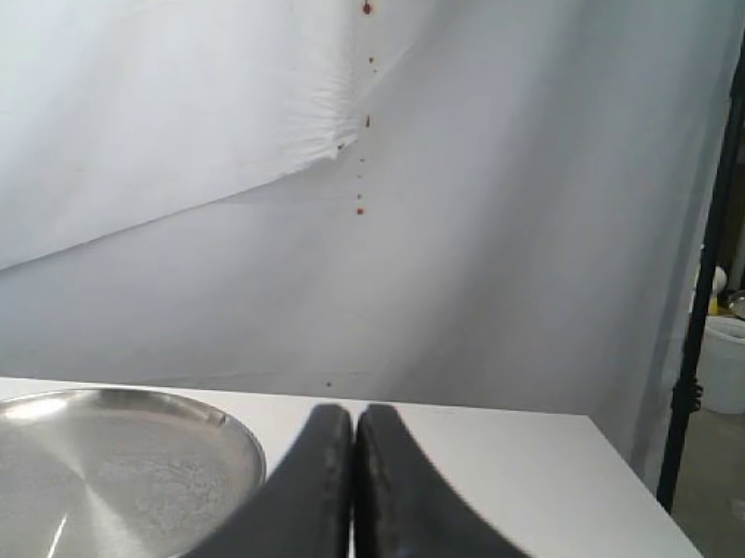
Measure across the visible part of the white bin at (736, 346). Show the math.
True size ≈ 36.7 cm
Opposite edges: (719, 411), (744, 322)
Apparent size = √((744 − 719)² + (411 − 322)²) = 92 px
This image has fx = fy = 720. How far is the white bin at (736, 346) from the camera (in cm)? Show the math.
Distance = focal length × true size ÷ apparent size = 720 × 36.7 ÷ 92 = 287.2 cm
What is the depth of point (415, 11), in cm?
89.7
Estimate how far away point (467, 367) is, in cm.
103.2
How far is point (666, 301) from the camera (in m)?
1.031
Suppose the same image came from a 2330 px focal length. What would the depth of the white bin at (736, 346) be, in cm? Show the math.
Distance = focal length × true size ÷ apparent size = 2330 × 36.7 ÷ 92 = 929.5 cm
